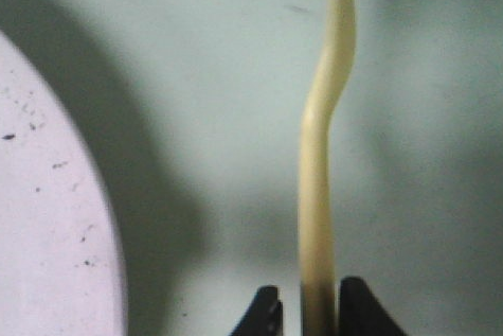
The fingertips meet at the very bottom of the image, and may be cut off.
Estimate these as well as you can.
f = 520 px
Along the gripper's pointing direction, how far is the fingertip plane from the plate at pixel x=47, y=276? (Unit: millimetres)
40

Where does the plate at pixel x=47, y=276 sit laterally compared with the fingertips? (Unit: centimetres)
8.2 left

